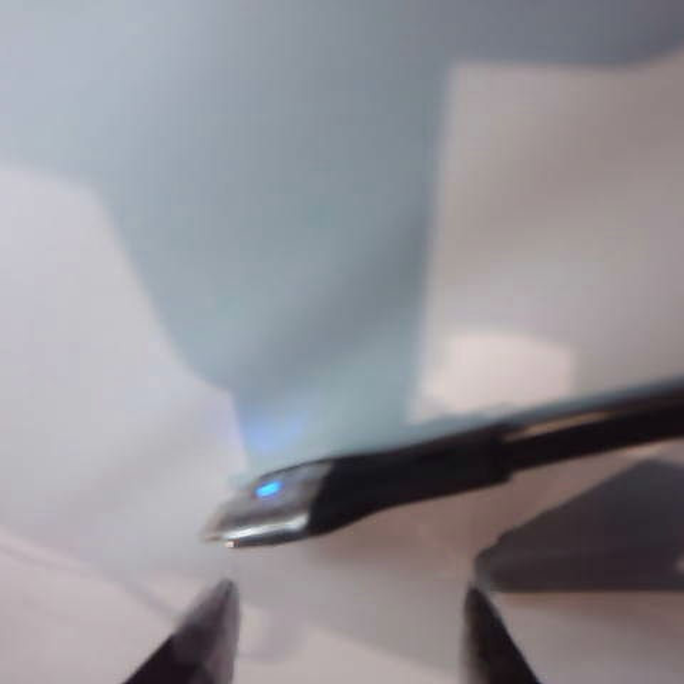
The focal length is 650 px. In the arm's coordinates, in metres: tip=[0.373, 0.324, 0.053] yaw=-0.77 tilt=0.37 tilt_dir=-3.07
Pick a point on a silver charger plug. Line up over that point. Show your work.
Silver charger plug: pixel (268, 508)
Spot straight below the gripper: (369, 526)
Error right in the picture ≈ -0.014 m
Error up in the picture ≈ 0.007 m
Picture right, in the arm's axes = (cos(yaw), sin(yaw)) = (cos(-0.77), sin(-0.77)) = (0.718, -0.696)
Picture up, in the arm's axes = (-sin(yaw), cos(yaw)) = (0.696, 0.718)
Move = error right × picture right + error up × picture up = -0.014 × (0.718, -0.696) + 0.007 × (0.696, 0.718) = (-0.005, 0.015) m
New position = tip + move = (0.373, 0.324) + (-0.005, 0.015) = (0.368, 0.339) m
Distance to move = √((-0.005)² + 0.015²) = 0.016 m
Lined up already (within 0.02 m)? 0.016 < 0.02, so yes
